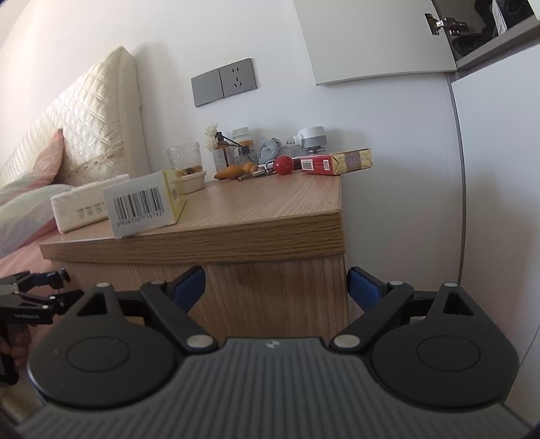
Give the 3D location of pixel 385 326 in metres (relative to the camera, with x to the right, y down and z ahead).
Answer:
(0.033, 0.034, 0.063)

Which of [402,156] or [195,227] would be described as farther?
[402,156]

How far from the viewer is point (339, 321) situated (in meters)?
0.15

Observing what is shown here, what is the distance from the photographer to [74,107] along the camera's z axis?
1.805 feet

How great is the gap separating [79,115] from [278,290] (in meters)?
0.78

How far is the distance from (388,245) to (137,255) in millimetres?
564

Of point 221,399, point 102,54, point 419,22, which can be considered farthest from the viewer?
point 102,54

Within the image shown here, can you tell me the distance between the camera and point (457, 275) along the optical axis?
21.40 inches

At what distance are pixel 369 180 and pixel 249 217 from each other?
0.47 metres

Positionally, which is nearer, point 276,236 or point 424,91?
point 276,236

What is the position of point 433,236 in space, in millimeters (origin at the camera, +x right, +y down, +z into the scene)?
(403, 69, 538)

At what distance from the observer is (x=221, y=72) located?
0.56 meters

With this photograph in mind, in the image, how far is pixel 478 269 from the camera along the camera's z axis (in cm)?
43.0

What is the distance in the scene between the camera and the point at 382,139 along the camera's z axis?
1.688ft

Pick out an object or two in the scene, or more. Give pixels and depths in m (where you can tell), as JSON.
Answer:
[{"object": "red-and-gold carton", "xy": [338, 161], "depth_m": 0.245}, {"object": "red ball", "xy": [284, 165], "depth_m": 0.361}, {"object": "glass", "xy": [184, 157]}]

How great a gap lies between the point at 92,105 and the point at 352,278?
29.96 inches

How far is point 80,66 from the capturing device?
651 mm

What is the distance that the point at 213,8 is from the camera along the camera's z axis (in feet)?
1.67
